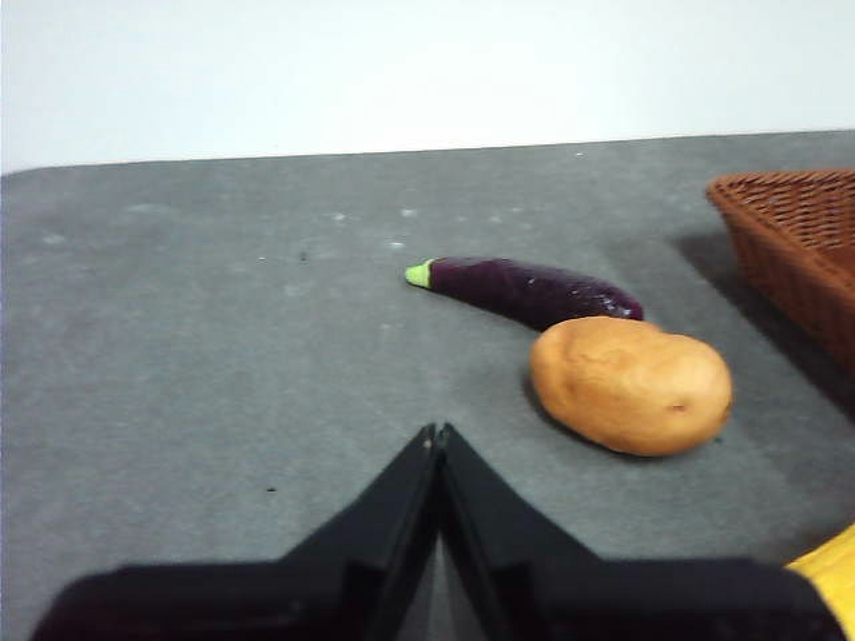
Which of the eggplant or the corn could the wrist camera touch with a longer straight move?
the eggplant

From the camera's view, a person staring at the potato hears 'look at the corn'. Which way do they turn, left or right?
right

With depth measured from the camera, does `depth(the corn) < depth(the eggplant)` hold?
yes

Which of the potato or the corn survives longer if the picture is cropped upward from its bottom?
the potato

To have a horizontal scan of the image reach the corn before the potato, should it begin at the left or right edge?
right

